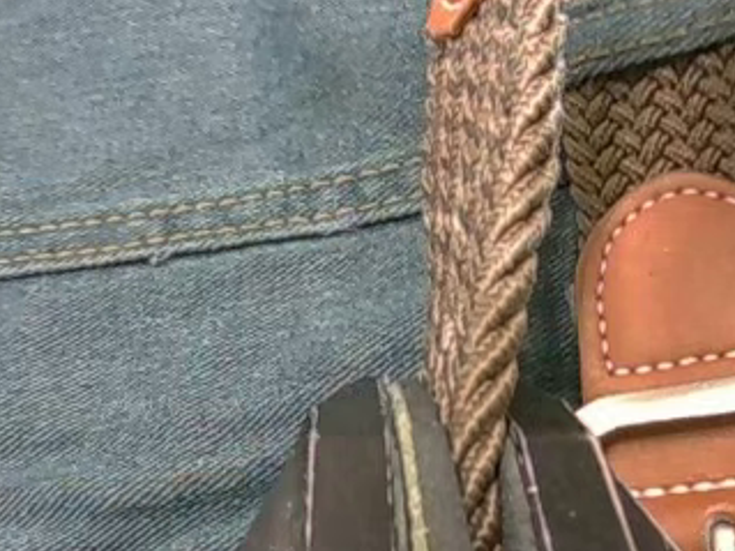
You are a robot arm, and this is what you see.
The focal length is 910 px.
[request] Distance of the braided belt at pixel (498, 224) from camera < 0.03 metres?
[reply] no
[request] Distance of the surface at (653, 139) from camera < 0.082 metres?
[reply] no
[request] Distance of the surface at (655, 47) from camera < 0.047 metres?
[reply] no
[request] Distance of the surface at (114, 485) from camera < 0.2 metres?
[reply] yes
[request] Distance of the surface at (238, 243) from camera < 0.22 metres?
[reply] yes
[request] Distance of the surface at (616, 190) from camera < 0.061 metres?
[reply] no
